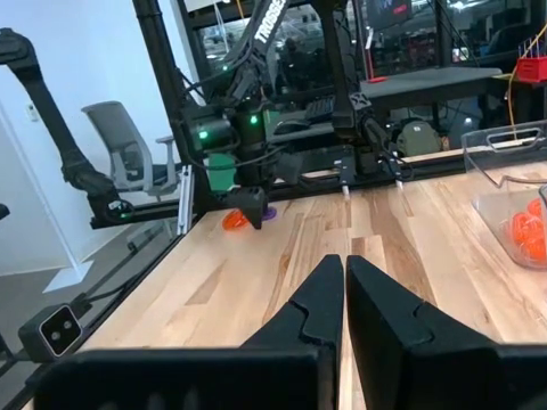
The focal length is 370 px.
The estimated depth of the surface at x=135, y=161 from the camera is 2.809 m.
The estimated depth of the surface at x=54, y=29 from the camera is 2.799 m.
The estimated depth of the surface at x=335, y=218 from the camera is 0.634 m.
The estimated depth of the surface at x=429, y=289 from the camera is 0.385 m.
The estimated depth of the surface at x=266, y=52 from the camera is 0.574 m.
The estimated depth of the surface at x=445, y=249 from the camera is 0.451 m.
